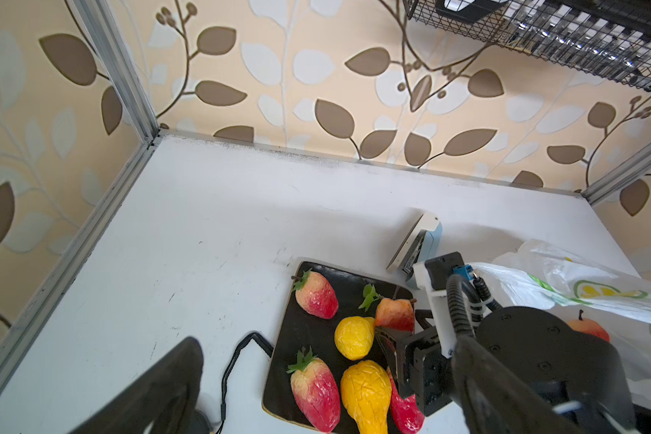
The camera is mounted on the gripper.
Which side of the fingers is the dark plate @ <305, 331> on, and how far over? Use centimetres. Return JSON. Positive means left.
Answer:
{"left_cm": 3.2}
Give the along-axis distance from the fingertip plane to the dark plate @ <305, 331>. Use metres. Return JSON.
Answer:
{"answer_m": 0.199}
